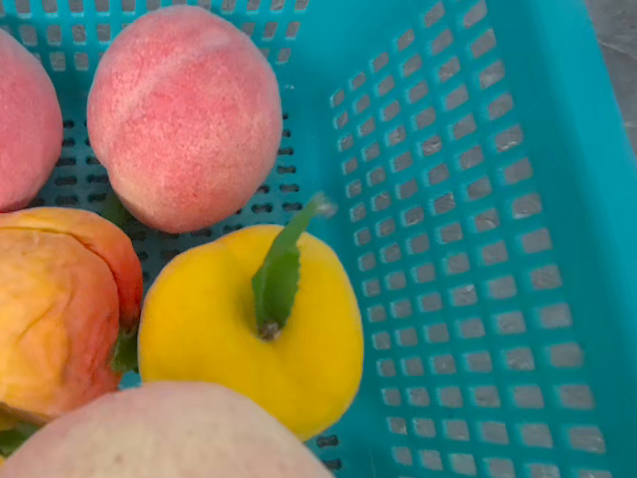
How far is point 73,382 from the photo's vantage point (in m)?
0.132

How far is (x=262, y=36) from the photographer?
0.742 ft

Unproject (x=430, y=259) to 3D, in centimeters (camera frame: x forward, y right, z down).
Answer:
(20.2, 3.8, 0.7)

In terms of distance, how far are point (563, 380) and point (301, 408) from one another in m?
0.074

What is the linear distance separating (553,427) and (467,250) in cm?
5.5

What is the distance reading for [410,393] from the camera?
0.685 ft

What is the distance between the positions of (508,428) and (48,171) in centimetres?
17.7

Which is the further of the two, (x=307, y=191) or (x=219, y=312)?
(x=307, y=191)

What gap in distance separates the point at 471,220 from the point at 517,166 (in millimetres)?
21

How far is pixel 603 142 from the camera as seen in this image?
0.541ft

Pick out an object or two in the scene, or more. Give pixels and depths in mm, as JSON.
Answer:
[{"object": "teal basket", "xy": [499, 195], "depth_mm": 181}]

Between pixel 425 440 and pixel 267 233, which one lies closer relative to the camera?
pixel 267 233

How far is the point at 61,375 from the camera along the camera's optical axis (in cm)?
12.8

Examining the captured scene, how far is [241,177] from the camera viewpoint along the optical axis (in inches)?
6.76

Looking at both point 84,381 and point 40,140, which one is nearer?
point 84,381

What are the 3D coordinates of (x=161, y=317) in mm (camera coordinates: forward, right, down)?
(148, -50, 24)

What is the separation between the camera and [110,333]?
0.143m

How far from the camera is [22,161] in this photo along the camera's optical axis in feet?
0.496
